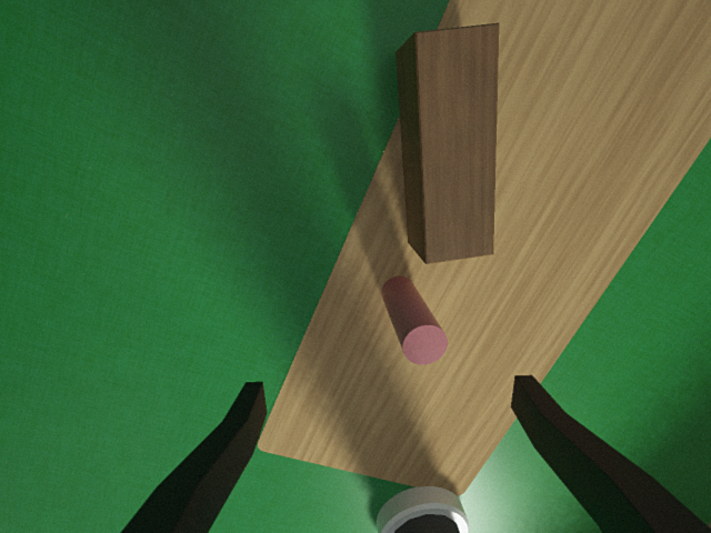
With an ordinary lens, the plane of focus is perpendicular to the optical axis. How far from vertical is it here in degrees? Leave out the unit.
69

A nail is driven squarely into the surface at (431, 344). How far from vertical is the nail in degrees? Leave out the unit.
0

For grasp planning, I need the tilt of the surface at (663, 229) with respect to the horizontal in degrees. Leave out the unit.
0

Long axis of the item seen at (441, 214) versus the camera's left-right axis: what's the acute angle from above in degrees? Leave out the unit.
83

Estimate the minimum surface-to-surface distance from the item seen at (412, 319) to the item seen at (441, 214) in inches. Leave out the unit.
1.0

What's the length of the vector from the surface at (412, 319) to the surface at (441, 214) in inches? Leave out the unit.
2.5

